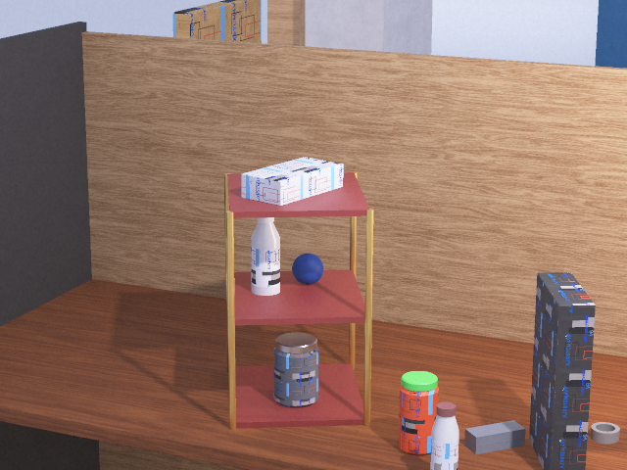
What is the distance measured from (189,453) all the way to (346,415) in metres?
0.28

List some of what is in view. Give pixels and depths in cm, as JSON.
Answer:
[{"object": "jar", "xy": [417, 411], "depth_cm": 230.3}, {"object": "block", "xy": [495, 437], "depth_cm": 234.2}]

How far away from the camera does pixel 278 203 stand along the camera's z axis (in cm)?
236.8

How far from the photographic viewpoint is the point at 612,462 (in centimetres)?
230.9

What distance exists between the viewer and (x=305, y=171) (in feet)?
7.95

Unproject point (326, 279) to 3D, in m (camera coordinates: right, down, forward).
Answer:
(0.024, 0.081, 2.594)

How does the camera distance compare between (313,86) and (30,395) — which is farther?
(313,86)

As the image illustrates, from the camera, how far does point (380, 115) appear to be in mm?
2851

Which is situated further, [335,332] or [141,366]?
[335,332]

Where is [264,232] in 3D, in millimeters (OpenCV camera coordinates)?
(-86, -4, 2478)

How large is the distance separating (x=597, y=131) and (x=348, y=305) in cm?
61.3

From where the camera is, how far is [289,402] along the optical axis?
8.161 ft

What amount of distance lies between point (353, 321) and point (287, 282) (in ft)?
0.72

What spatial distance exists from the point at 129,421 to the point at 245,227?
2.274 feet

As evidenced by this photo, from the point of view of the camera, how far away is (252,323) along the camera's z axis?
238.5 centimetres

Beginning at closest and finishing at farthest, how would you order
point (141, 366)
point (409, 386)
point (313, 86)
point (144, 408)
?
1. point (409, 386)
2. point (144, 408)
3. point (141, 366)
4. point (313, 86)

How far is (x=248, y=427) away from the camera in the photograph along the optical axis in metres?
2.44

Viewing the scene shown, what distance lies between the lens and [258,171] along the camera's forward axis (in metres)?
2.42
